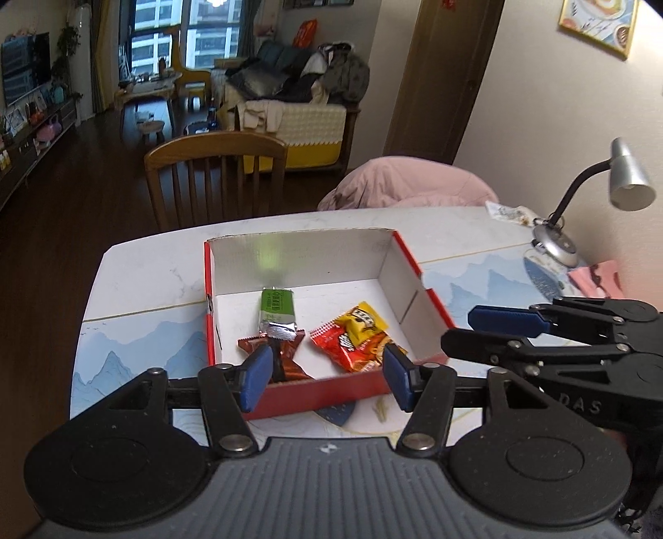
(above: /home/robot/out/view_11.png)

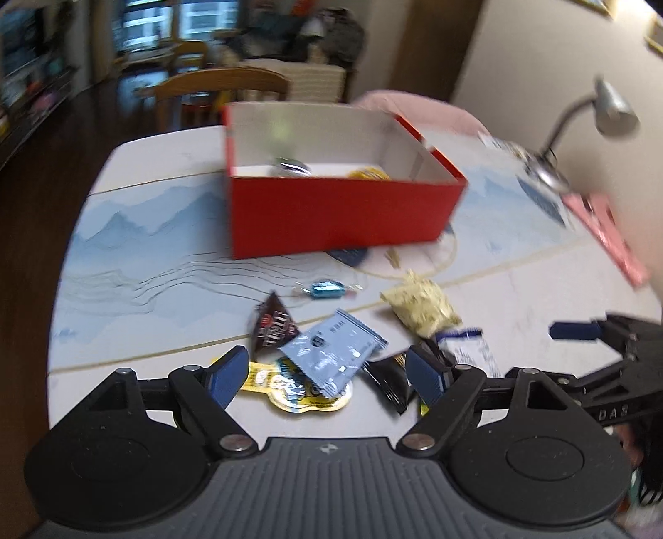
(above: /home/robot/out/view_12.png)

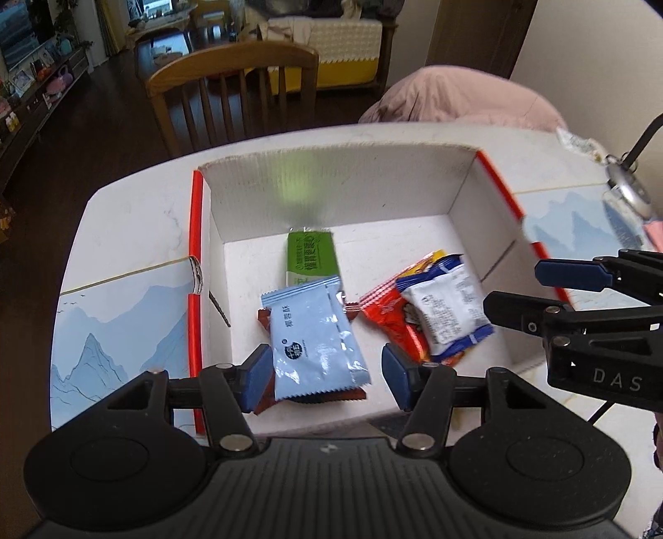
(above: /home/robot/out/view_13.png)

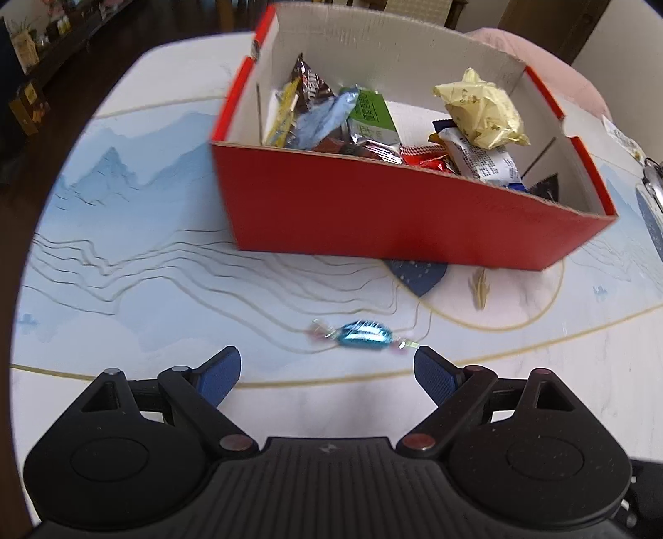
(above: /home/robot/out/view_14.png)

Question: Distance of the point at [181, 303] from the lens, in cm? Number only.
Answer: 20.3

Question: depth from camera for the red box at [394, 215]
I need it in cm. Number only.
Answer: 17.6

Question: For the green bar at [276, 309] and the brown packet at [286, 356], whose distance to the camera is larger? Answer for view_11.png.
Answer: green bar

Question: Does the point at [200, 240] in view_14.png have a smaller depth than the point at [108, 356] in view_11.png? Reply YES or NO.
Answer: YES.

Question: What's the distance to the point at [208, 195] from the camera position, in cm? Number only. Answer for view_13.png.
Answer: 24.7

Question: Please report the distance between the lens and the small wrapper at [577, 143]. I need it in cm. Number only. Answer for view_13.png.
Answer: 56.0

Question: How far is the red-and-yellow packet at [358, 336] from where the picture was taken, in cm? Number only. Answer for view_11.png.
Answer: 40.0

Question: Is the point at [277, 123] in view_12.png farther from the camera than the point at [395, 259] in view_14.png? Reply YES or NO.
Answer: YES.

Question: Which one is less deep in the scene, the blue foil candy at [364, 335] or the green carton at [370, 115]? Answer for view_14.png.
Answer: blue foil candy

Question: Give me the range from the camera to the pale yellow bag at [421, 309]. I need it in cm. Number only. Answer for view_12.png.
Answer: 30.1

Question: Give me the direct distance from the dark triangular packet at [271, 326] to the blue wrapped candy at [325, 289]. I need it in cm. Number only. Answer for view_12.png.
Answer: 8.5

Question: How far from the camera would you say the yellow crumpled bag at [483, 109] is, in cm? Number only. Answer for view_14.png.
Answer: 19.5

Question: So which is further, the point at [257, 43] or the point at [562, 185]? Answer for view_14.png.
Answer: point at [562, 185]

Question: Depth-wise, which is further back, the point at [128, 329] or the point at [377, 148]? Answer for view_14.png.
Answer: point at [377, 148]

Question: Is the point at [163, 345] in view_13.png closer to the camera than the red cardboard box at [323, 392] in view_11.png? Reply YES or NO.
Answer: YES.

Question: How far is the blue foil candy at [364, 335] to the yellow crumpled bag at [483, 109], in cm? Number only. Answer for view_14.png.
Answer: 19.1

